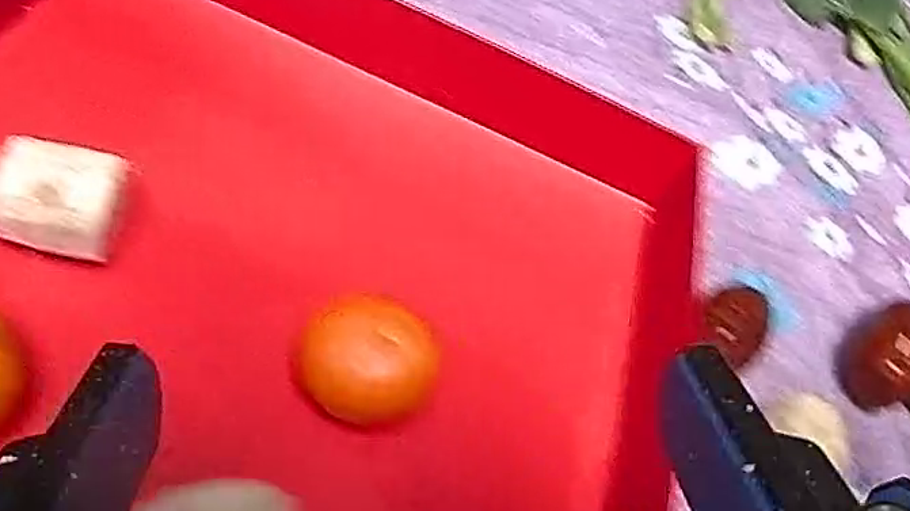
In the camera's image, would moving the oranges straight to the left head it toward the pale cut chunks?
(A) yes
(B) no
A

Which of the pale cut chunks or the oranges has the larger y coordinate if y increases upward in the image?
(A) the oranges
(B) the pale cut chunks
B

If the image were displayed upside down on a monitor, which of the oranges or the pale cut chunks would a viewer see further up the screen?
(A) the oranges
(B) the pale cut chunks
A

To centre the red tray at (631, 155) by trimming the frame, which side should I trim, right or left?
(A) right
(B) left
B

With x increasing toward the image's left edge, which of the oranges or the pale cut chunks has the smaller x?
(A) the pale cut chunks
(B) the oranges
B

